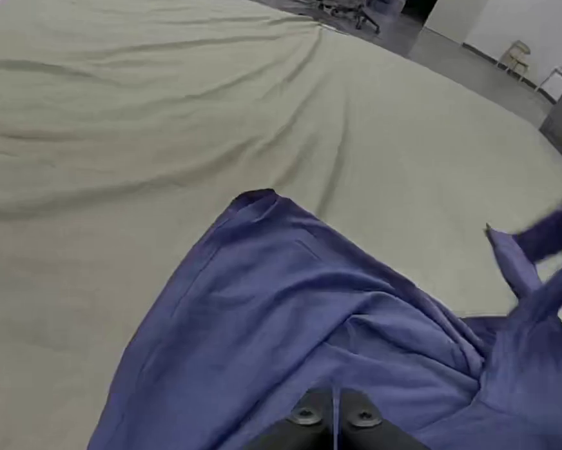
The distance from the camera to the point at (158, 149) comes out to 45.1 cm.
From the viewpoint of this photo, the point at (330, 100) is 70.4 cm away.
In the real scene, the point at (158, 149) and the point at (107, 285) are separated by 20.6 cm, point to point.
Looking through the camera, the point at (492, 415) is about 28.2 cm away.
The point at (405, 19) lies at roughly 583.6 cm from the camera.
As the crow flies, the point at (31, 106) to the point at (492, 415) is 67.5 cm.
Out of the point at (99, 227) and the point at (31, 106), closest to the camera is the point at (99, 227).
